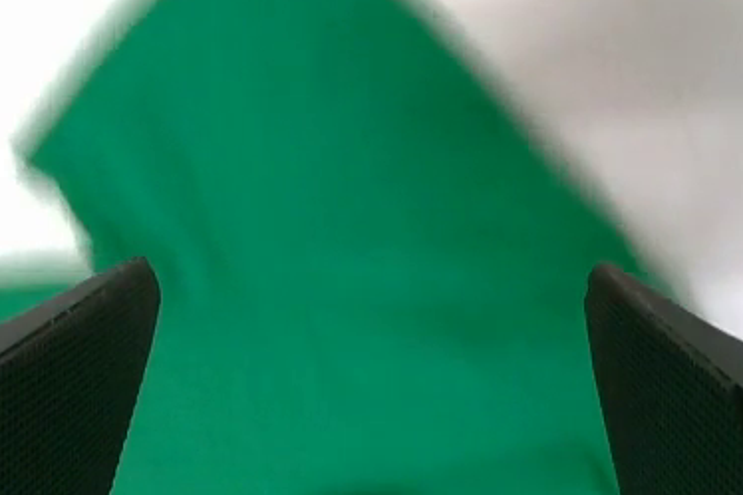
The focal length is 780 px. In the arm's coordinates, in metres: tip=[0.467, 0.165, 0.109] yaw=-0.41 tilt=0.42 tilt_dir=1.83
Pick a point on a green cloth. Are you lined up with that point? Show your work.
Green cloth: pixel (368, 466)
Going straight down, the gripper lands at: (464, 90)
Error right in the image ≈ -0.035 m
Error up in the image ≈ -0.181 m
Image right, in the arm's axes = (cos(yaw), sin(yaw)) = (cos(-0.41), sin(-0.41)) = (0.917, -0.399)
Image up, in the arm's axes = (-sin(yaw), cos(yaw)) = (0.399, 0.917)
Move = error right · image right + error up · image up = -0.035 · (0.917, -0.399) + (-0.181) · (0.399, 0.917) = (-0.104, -0.152) m
New position = tip + move = (0.467, 0.165) + (-0.104, -0.152) = (0.363, 0.013) m
Length of the move = √((-0.104)² + (-0.152)²) = 0.184 m
Lined up (within 0.02 m)? 0.184 ≥ 0.02, so no
